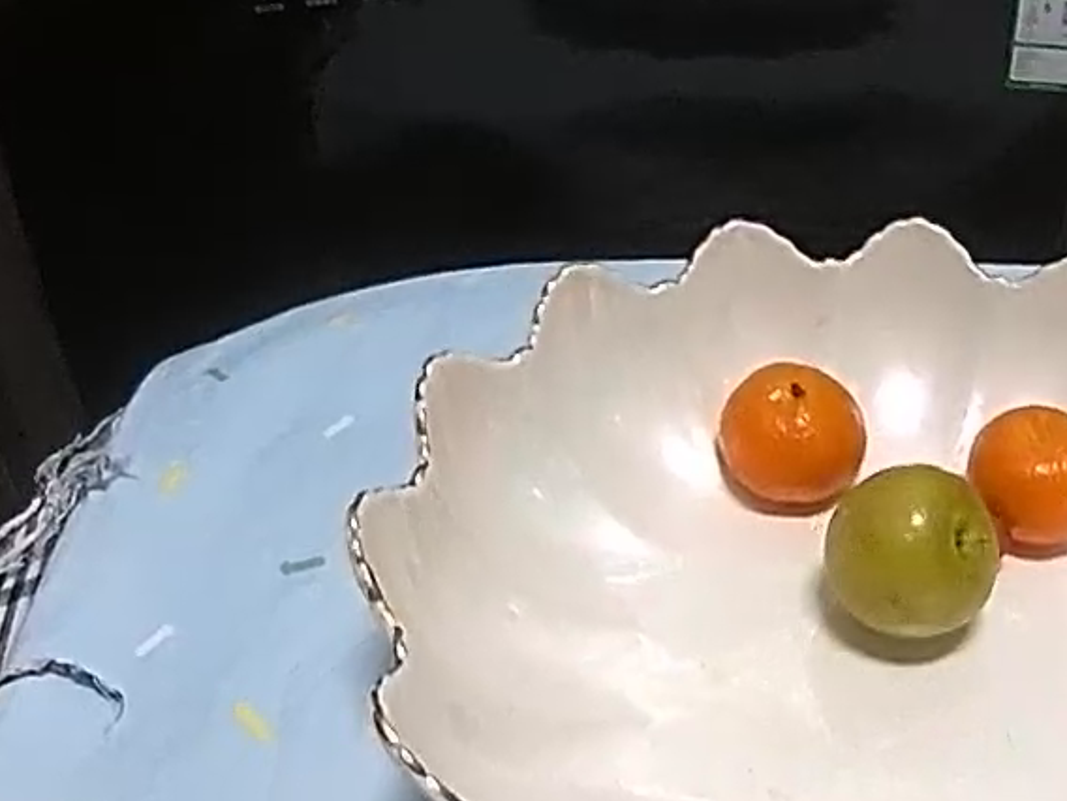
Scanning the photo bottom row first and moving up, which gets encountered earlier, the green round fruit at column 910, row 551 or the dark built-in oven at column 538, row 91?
the green round fruit
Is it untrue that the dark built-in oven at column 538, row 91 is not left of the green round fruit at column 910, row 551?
yes
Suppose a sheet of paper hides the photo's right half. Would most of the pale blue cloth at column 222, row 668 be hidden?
no
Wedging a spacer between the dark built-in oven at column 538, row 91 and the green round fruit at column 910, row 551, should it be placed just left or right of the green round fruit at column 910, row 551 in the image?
left
